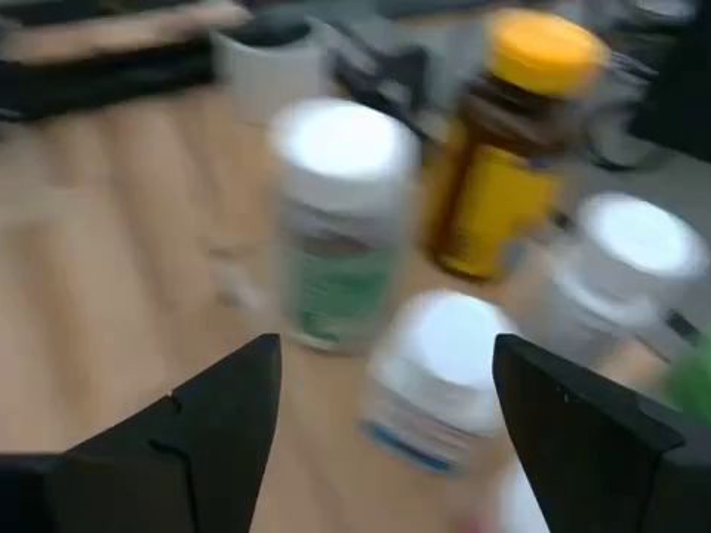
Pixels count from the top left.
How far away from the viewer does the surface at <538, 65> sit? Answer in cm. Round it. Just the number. 21
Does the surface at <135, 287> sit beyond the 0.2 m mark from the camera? yes
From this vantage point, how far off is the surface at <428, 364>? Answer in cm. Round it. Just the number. 17
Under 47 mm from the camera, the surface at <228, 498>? no
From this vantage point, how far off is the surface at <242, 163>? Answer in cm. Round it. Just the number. 42
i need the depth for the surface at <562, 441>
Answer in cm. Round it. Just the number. 8
